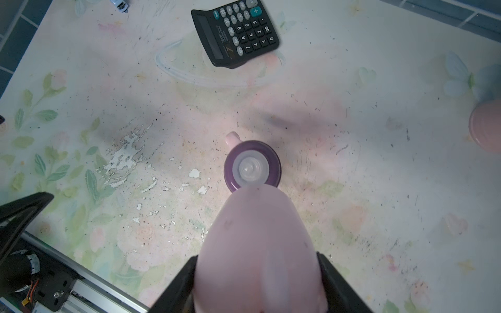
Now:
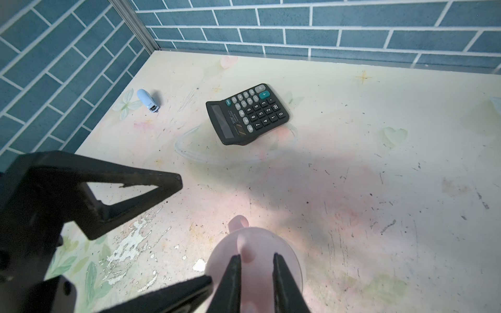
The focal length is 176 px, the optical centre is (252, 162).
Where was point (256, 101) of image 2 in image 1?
[247, 18]
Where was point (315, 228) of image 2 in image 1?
[289, 147]
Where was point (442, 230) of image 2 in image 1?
[376, 153]
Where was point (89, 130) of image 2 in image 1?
[34, 24]
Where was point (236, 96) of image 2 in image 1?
[225, 8]
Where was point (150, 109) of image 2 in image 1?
[118, 6]
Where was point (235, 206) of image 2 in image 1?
[224, 127]
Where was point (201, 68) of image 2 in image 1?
out of view
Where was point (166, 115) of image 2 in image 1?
[140, 19]
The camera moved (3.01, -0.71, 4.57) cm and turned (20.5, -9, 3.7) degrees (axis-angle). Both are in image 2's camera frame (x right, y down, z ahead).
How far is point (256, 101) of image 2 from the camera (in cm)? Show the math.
Match in image 1: (247, 18)
Lens distortion: small, but non-square pixels can throw off triangulation
Estimated depth ≈ 37.9 cm
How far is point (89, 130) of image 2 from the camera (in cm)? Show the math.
Match in image 1: (34, 24)
Lens distortion: small, but non-square pixels can throw off triangulation
Estimated depth ≈ 53.4 cm
